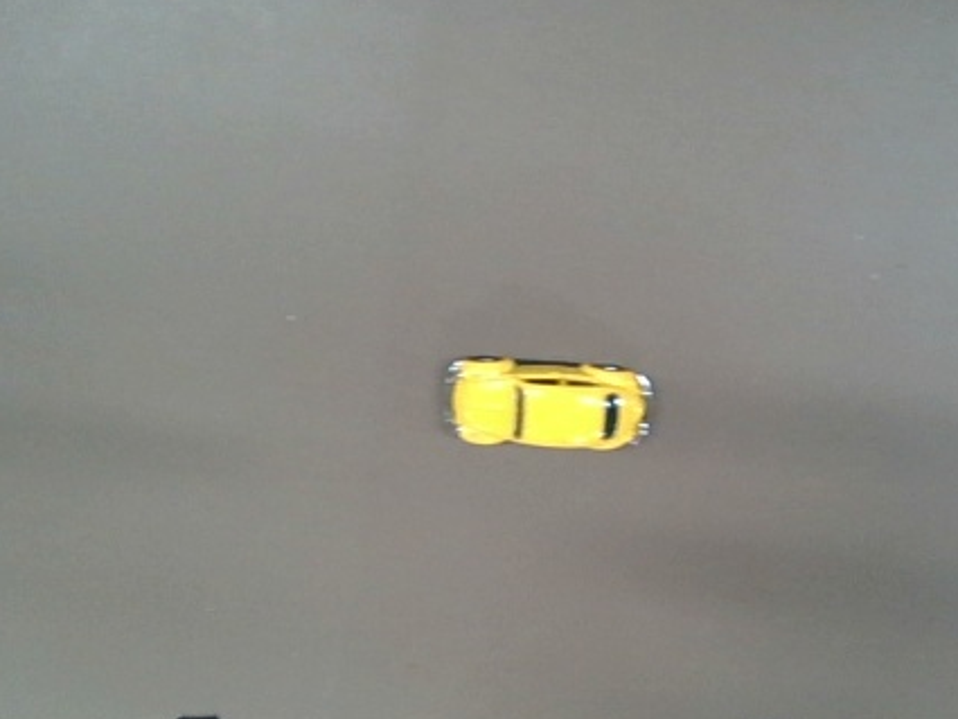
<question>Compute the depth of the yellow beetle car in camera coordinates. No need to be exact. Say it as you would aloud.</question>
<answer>Forty-seven centimetres</answer>
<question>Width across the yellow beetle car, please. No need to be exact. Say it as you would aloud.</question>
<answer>Five centimetres</answer>
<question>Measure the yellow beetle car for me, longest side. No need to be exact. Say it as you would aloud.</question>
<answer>Eleven centimetres</answer>
